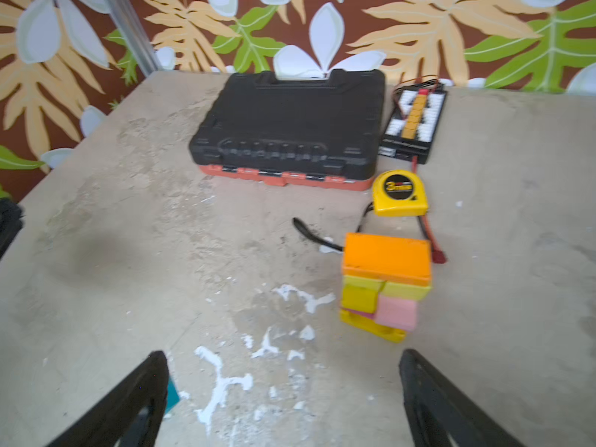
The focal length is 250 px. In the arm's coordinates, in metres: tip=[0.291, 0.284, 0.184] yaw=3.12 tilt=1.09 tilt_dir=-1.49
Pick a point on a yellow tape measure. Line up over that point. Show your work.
Yellow tape measure: at (398, 188)
Going straight down, the gripper lands at: (315, 393)
Gap right in the picture: about 0.117 m
Gap up in the picture: about 0.189 m
Picture right, in the arm's axes = (cos(yaw), sin(yaw)) = (cos(3.12), sin(3.12)) = (-1.000, 0.022)
Picture up, in the arm's axes = (-sin(yaw), cos(yaw)) = (-0.022, -1.000)
Move = gap right * picture right + gap up * picture up = 0.117 * (-1.000, 0.022) + 0.189 * (-0.022, -1.000) = (-0.121, -0.186) m
New position = tip + move = (0.291, 0.284) + (-0.121, -0.186) = (0.170, 0.098) m
Distance to move = sqrt((-0.121)^2 + (-0.186)^2) = 0.222 m
Lined up before the move (within 0.02 m)? 0.222 >= 0.02, so no
